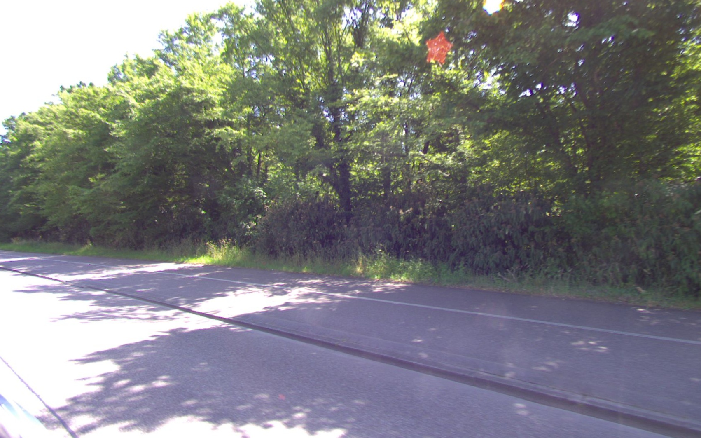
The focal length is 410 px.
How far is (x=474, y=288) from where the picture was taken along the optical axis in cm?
896

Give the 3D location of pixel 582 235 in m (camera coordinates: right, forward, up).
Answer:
(6.45, 11.34, -0.45)

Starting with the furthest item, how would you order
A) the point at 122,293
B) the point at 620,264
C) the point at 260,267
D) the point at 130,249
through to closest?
the point at 130,249
the point at 260,267
the point at 122,293
the point at 620,264

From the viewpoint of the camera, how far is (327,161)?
1479cm

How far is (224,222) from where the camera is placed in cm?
2380

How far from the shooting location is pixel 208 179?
90.5ft

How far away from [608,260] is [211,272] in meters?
11.7

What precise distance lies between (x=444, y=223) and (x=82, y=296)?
1059cm

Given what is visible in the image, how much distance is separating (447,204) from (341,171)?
5.63 meters

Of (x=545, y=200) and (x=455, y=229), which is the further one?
(x=455, y=229)

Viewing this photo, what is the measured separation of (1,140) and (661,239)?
76.1 meters

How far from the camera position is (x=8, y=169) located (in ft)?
166

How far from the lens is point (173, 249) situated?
24126 millimetres

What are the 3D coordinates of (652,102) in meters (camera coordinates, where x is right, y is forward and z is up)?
(5.90, 7.99, 2.21)

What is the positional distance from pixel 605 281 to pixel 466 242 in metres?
3.36

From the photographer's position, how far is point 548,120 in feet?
31.5

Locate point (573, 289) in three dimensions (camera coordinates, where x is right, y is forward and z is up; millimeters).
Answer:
(4365, 7981, -1326)

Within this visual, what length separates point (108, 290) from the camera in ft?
36.7

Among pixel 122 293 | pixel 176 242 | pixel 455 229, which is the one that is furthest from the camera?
pixel 176 242

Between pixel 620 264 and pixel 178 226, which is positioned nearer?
pixel 620 264

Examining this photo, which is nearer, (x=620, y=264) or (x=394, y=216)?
(x=620, y=264)

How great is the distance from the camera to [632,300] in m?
6.98

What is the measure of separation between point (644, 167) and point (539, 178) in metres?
2.59
